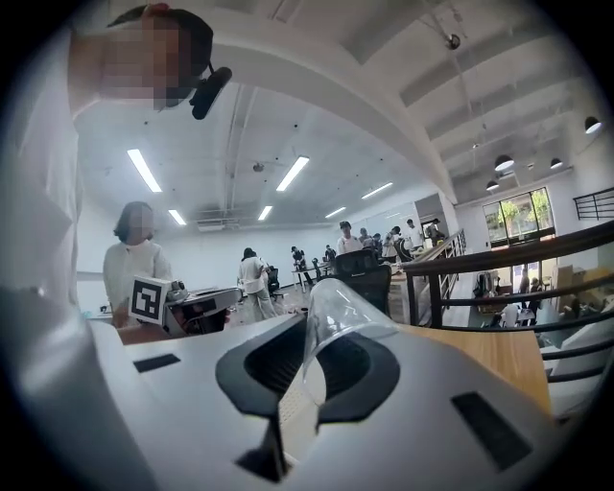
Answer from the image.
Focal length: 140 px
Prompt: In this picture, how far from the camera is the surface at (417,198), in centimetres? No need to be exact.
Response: around 412 centimetres

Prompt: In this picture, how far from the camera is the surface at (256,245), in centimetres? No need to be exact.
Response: around 547 centimetres

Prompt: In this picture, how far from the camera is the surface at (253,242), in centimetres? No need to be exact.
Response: around 545 centimetres

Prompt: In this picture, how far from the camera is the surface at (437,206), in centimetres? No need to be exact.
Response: around 361 centimetres

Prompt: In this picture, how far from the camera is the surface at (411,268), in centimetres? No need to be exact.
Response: around 75 centimetres

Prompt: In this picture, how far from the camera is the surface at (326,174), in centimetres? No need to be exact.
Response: around 427 centimetres

